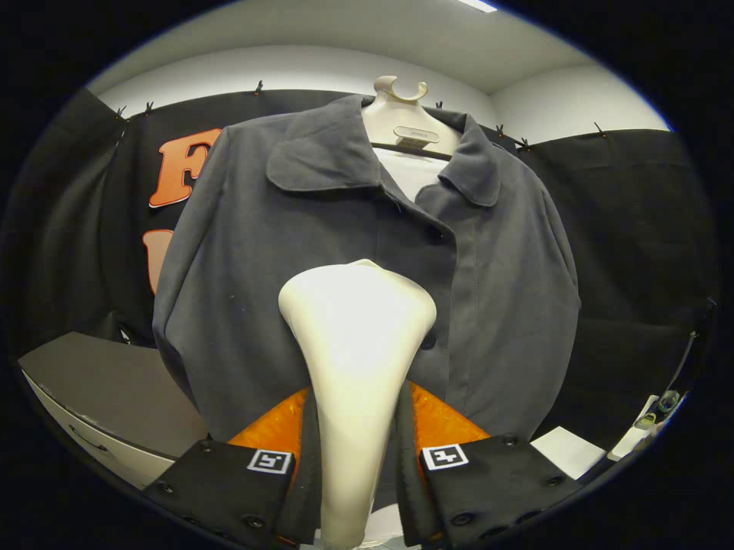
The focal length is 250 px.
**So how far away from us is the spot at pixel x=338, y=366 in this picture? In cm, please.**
around 12.3 centimetres

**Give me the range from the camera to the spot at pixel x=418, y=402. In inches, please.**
around 4.3 inches

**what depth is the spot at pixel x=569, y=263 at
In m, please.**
around 0.238 metres

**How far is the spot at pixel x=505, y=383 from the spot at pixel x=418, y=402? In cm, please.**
around 17.0 centimetres

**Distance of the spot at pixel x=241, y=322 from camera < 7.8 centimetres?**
no

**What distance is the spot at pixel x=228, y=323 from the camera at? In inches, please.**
around 6.4 inches

